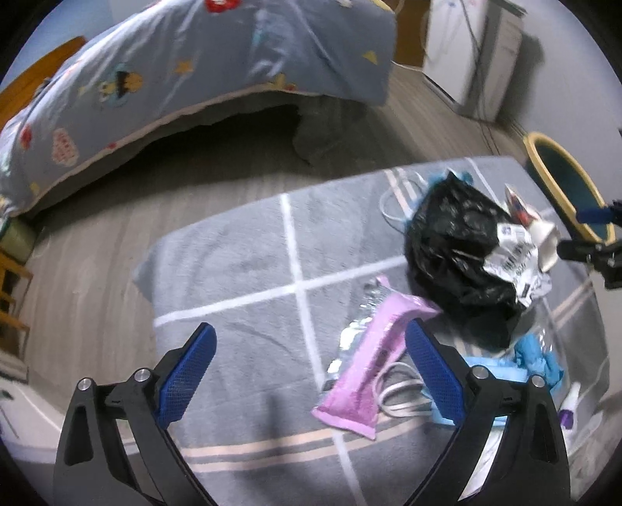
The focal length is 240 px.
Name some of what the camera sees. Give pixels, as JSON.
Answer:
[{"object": "floor", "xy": [97, 249]}]

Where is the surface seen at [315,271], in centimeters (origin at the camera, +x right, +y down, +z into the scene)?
(0.3, 1.2, 19.8)

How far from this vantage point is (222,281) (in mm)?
197

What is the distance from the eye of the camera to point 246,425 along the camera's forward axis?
0.141 m

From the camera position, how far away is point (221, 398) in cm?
15.1

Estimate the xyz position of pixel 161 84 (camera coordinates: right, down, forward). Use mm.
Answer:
(-345, -394, 359)

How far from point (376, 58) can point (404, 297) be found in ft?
1.605

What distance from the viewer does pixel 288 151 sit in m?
0.617

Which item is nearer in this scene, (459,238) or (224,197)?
(459,238)

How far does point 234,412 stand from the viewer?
0.478 ft

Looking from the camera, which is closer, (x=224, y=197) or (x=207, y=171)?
(x=224, y=197)

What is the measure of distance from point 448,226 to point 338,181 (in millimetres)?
123

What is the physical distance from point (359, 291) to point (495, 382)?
0.447 feet

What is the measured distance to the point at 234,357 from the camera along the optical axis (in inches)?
6.57

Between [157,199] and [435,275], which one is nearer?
[435,275]

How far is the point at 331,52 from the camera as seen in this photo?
344 millimetres

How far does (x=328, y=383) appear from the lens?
154 mm

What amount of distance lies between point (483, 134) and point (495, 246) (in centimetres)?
88.8
